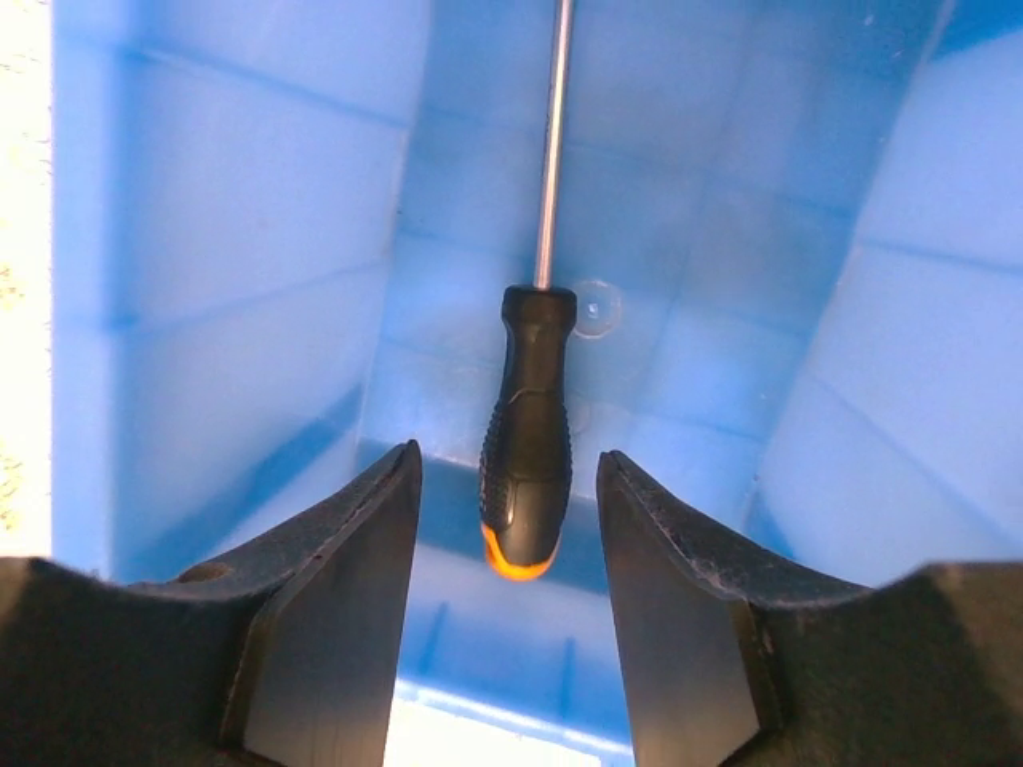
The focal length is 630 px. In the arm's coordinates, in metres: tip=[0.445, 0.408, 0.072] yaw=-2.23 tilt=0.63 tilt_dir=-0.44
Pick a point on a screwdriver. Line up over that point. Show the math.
Screwdriver: at (528, 448)
Where the gripper would land: (521, 430)
Offset right in the picture ≈ 0.002 m
Offset up in the picture ≈ -0.005 m
Picture right, in the arm's axes = (cos(yaw), sin(yaw)) = (cos(-2.23), sin(-2.23)) = (-0.612, -0.790)
Picture up, in the arm's axes = (-sin(yaw), cos(yaw)) = (0.790, -0.612)
Move = offset right · picture right + offset up · picture up = 0.002 · (-0.612, -0.790) + (-0.005) · (0.790, -0.612) = (-0.005, 0.001) m
Target = tip + move = (0.445, 0.408) + (-0.005, 0.001) = (0.440, 0.409) m
Distance to move = √((-0.005)² + 0.001²) = 0.005 m
Lined up to begin with (within 0.02 m)? 0.005 < 0.02, so yes
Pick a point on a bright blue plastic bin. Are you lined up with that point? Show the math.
Bright blue plastic bin: at (299, 182)
Where the gripper would land: (521, 430)
Offset right in the picture ≈ -0.039 m
Offset up in the picture ≈ 0.063 m
Picture right, in the arm's axes = (cos(yaw), sin(yaw)) = (cos(-2.23), sin(-2.23)) = (-0.612, -0.790)
Picture up, in the arm's axes = (-sin(yaw), cos(yaw)) = (0.790, -0.612)
Move = offset right · picture right + offset up · picture up = -0.039 · (-0.612, -0.790) + 0.063 · (0.790, -0.612) = (0.074, -0.008) m
Target = tip + move = (0.445, 0.408) + (0.074, -0.008) = (0.519, 0.400) m
Distance to move = √(0.074² + (-0.008)²) = 0.074 m
Lined up (within 0.02 m)? 0.074 ≥ 0.02, so no
